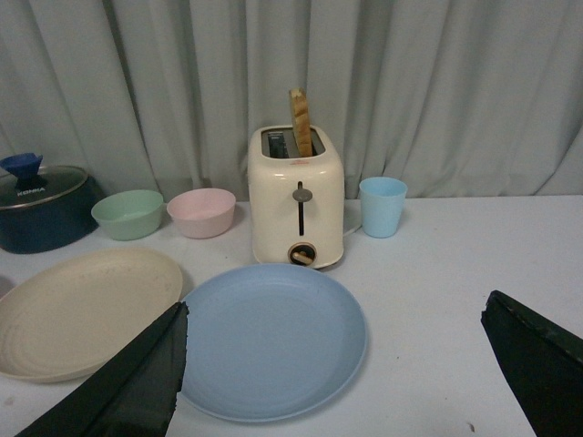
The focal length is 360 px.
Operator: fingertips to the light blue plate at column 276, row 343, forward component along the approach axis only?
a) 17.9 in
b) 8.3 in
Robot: b) 8.3 in
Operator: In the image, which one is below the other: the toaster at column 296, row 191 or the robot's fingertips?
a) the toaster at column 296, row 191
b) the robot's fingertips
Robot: b) the robot's fingertips
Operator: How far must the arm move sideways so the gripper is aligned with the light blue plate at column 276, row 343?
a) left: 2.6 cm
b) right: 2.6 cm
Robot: a) left: 2.6 cm
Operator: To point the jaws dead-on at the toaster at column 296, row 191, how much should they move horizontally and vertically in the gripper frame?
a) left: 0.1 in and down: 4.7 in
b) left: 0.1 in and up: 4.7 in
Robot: a) left: 0.1 in and down: 4.7 in
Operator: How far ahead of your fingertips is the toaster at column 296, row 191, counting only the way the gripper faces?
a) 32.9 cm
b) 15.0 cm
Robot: a) 32.9 cm
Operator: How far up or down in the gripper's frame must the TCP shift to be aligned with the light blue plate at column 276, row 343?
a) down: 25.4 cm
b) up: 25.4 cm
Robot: a) down: 25.4 cm
